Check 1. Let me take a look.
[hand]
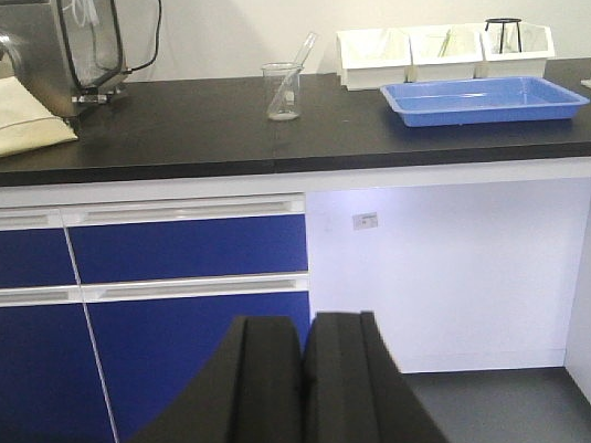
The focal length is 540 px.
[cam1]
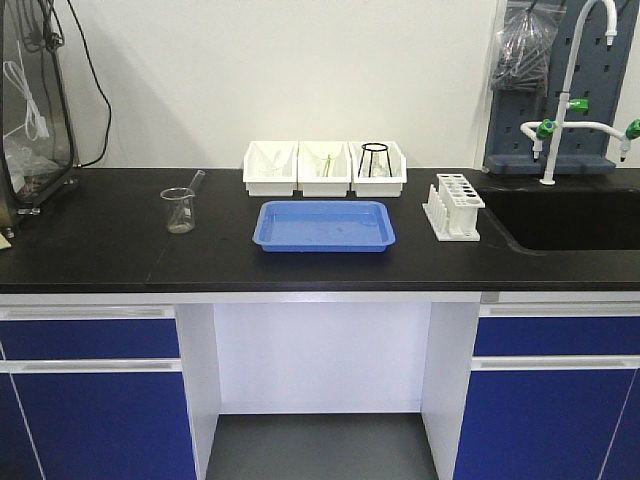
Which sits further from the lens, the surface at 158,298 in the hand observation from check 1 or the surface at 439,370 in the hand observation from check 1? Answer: The surface at 439,370 in the hand observation from check 1.
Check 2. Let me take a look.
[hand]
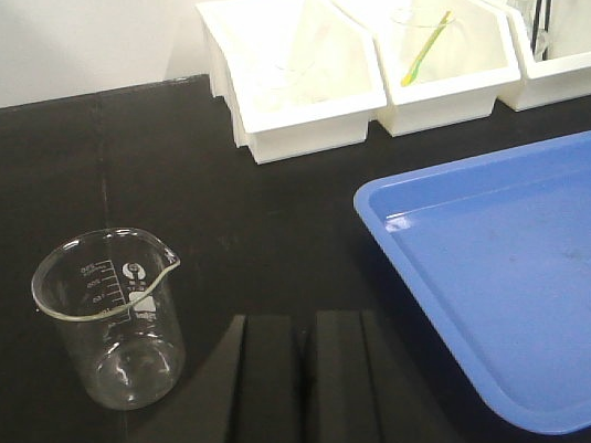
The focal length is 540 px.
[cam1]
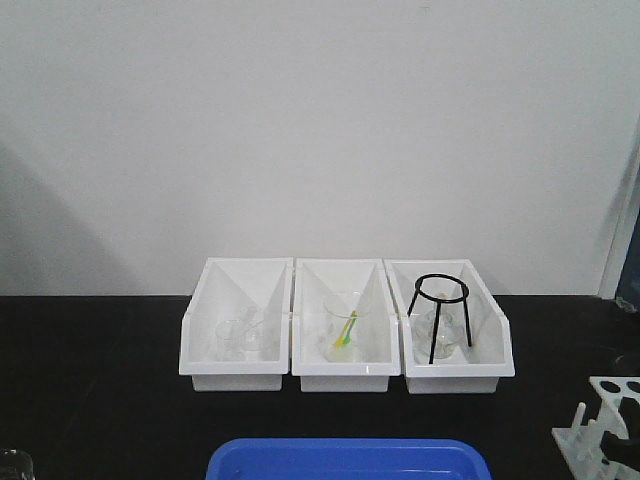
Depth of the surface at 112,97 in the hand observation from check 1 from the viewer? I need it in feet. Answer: 4.3 ft.
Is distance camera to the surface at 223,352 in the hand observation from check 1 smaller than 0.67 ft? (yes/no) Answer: Yes.
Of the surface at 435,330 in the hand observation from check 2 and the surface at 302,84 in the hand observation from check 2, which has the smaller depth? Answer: The surface at 435,330 in the hand observation from check 2.
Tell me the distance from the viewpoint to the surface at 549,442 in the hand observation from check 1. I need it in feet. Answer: 4.1 ft.
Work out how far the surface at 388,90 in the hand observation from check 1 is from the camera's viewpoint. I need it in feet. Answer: 3.7 ft.
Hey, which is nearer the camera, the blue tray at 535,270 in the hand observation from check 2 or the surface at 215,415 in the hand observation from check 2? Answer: The surface at 215,415 in the hand observation from check 2.
